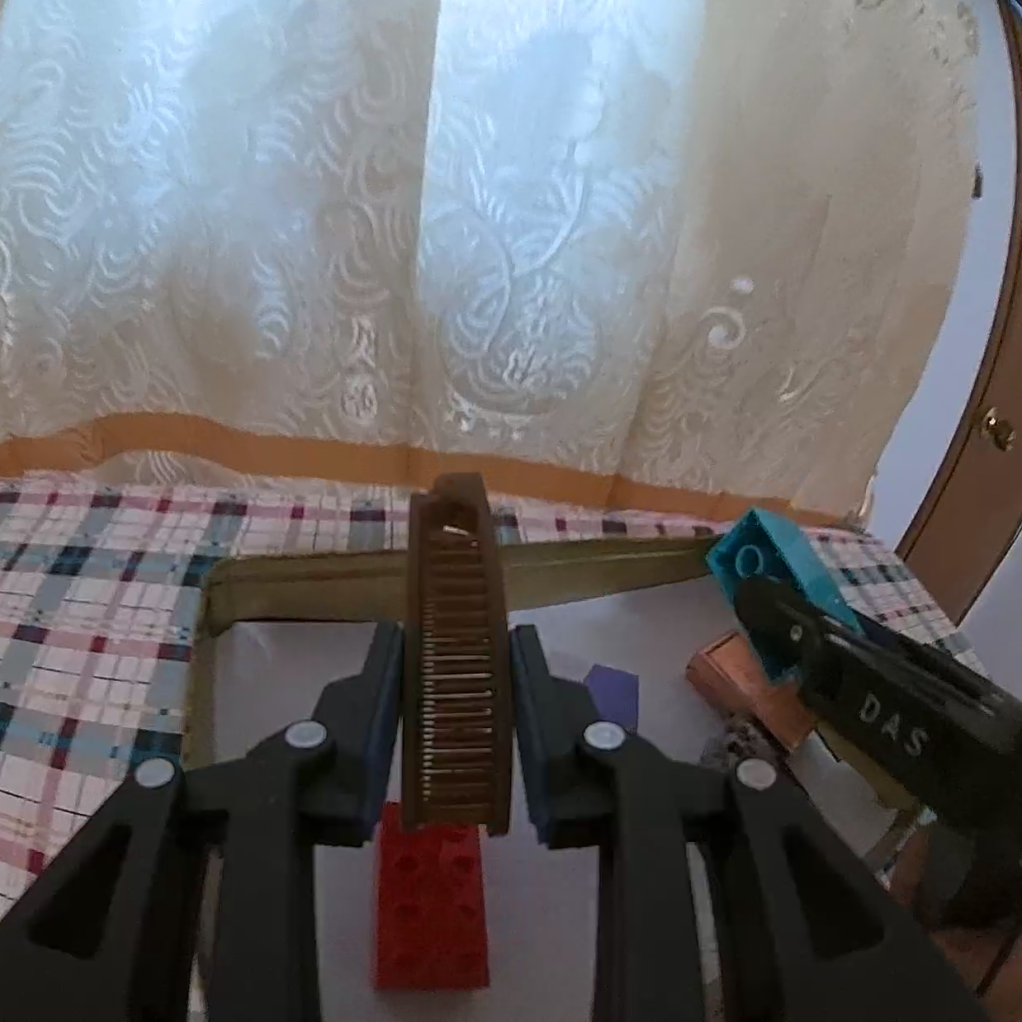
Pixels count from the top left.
(1) Left or right: which way does the red brick seen at (431, 907) travel to reach the copper-coloured box seen at (743, 680) in this shot?
A. right B. left
Solution: A. right
(2) left or right: which way does the purple block seen at (615, 688) go to reach the brown comb?
A. right B. left
Solution: B. left
(3) in terms of distance from the camera, is the copper-coloured box seen at (743, 680) farther or closer than the red brick seen at (431, 907)?
A. farther B. closer
Solution: A. farther
(4) The brown comb seen at (458, 668) needs to end up where the gold-rimmed tray seen at (322, 581) is; how far left/right, up/down and forward/back should it go by the camera's axes?
A. left 5.6 centimeters; up 0.5 centimeters; forward 9.8 centimeters B. right 5.6 centimeters; up 0.5 centimeters; forward 9.8 centimeters
Solution: A. left 5.6 centimeters; up 0.5 centimeters; forward 9.8 centimeters
(5) Which way in the image, up or down, should the robot move the red brick seen at (431, 907) to put it at the gold-rimmed tray seen at (322, 581)?
A. down B. up
Solution: B. up
